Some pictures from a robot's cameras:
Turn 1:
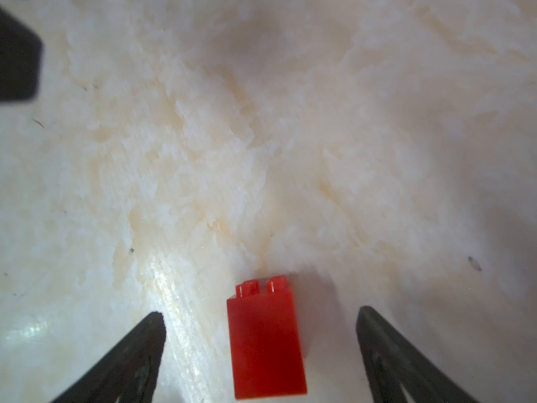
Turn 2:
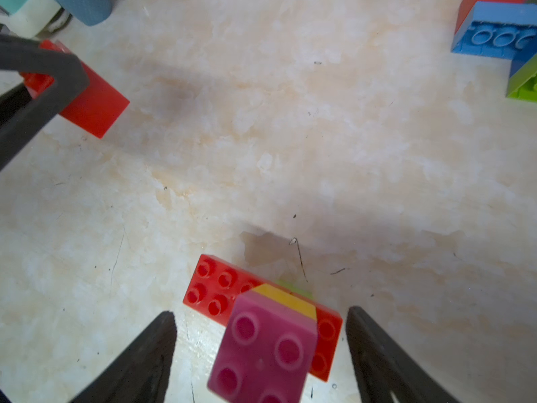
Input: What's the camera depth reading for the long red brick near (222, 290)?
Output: Close to 14.6 cm.
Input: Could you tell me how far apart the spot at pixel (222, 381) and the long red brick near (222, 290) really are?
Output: I get 6.8 cm.
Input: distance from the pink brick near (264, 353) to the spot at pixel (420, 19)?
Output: Somewhere around 31.8 cm.
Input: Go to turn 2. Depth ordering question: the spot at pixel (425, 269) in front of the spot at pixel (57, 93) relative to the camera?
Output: Nope.
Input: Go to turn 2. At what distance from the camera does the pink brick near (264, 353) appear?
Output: 7.9 cm, roughly.
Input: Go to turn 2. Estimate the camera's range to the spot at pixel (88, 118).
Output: About 14.0 cm from the camera.
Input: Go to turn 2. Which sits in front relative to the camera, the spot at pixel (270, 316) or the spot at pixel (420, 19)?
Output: The spot at pixel (270, 316) is closer.
